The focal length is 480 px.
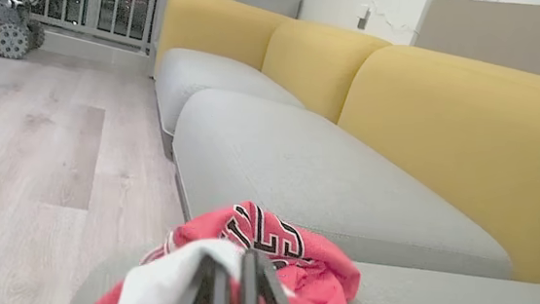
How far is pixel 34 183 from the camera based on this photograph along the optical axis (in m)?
1.444

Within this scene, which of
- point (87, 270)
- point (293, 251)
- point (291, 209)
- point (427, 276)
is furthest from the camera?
point (87, 270)

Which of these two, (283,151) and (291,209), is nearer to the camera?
(291,209)

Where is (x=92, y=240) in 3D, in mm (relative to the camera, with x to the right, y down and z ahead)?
(-463, 232, 1231)

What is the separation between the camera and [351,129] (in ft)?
6.139

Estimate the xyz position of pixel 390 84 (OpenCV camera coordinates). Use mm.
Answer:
(405, -223, 1708)

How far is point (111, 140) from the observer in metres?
2.041

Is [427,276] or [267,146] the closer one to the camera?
[427,276]

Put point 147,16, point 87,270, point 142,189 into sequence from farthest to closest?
point 147,16
point 142,189
point 87,270

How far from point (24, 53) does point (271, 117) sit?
238.2cm

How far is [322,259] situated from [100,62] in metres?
3.524

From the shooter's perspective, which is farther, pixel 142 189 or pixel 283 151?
pixel 142 189

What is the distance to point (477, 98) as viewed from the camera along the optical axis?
1288mm

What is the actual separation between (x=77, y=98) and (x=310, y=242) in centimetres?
231.5

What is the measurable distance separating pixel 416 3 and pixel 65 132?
64.02 inches

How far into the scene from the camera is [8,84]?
2.415 meters

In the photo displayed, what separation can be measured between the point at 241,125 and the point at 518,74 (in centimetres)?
70.3

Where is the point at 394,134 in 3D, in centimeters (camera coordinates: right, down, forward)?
(39.4, -4.9, 159.6)

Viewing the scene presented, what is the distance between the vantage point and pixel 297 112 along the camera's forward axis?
1.650 m

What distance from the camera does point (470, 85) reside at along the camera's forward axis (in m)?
1.348

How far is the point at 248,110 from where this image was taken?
1480 millimetres

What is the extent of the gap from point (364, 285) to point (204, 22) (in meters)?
2.608

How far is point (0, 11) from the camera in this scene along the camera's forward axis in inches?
118.02
